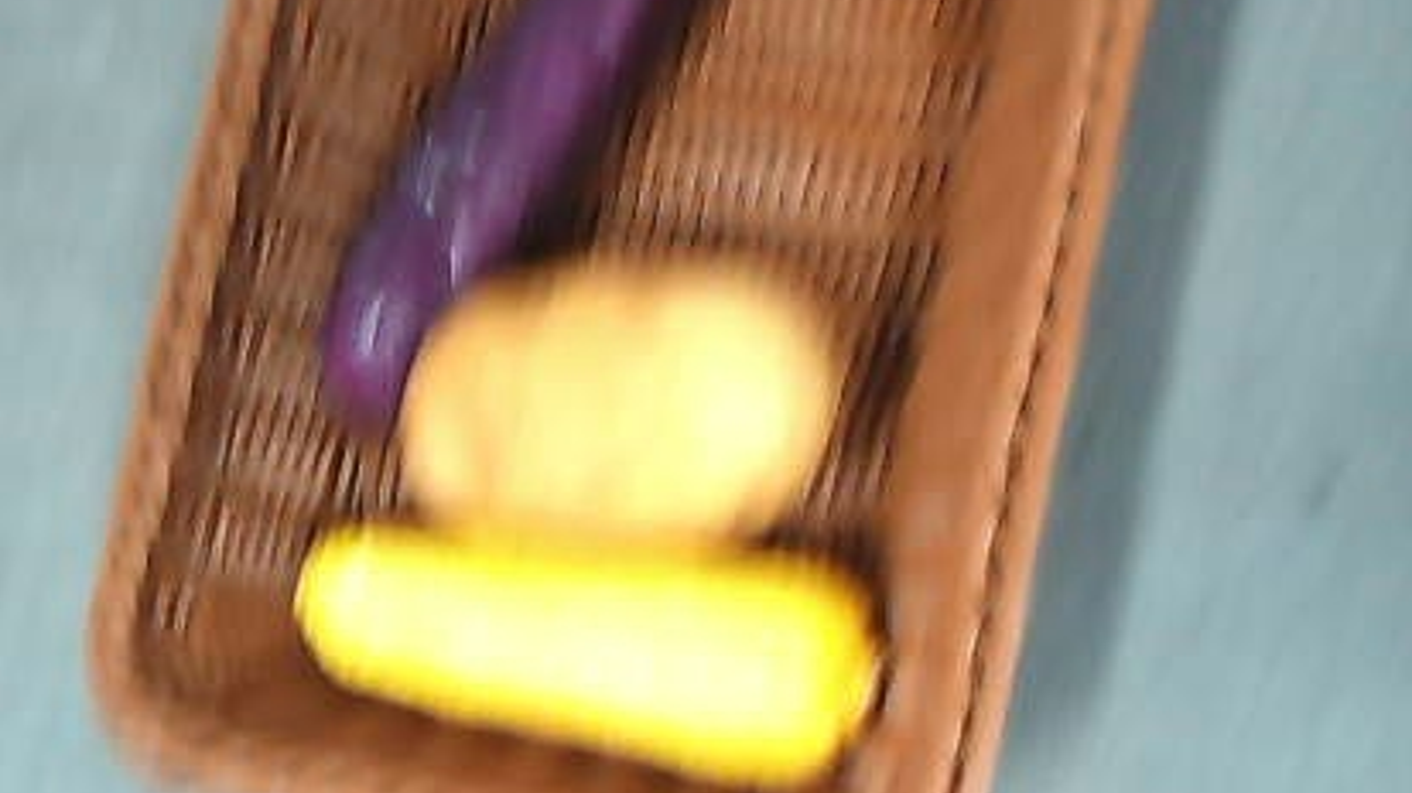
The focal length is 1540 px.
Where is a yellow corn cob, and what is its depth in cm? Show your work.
Position in the image: (709, 668)
Opposite edges: (306, 637), (875, 679)
Span in pixels = √((875 − 306)² + (679 − 637)²) = 571 px
Physical span ≈ 12.7 cm
Distance from the camera = focal length × physical span ÷ span in pixels = 1540 × 12.7 ÷ 571 = 34.3 cm
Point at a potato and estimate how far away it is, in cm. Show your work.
Position in the image: (596, 398)
Opposite edges: (405, 401), (835, 401)
Span in pixels = 835 − 405 = 430 px
Physical span ≈ 9.0 cm
Distance from the camera = focal length × physical span ÷ span in pixels = 1540 × 9.0 ÷ 430 = 32.2 cm
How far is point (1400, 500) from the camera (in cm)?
34.6
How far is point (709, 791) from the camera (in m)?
0.332
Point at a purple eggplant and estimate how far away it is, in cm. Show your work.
Position in the image: (535, 104)
Opposite edges: (491, 41), (611, 131)
Span in pixels = √((611 − 491)² + (131 − 41)²) = 150 px
Physical span ≈ 3.3 cm
Distance from the camera = focal length × physical span ÷ span in pixels = 1540 × 3.3 ÷ 150 = 33.9 cm
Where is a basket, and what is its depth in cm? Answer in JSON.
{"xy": [883, 121], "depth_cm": 37.1}
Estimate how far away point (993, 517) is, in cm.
30.3
